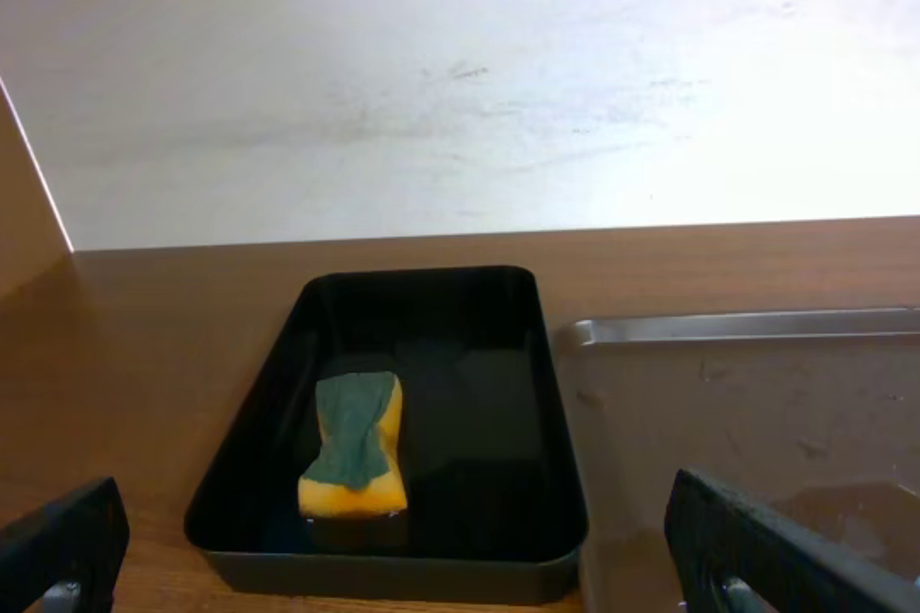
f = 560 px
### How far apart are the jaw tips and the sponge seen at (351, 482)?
199 mm from the fingertips.

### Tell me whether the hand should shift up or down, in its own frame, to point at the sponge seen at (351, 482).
It's down.

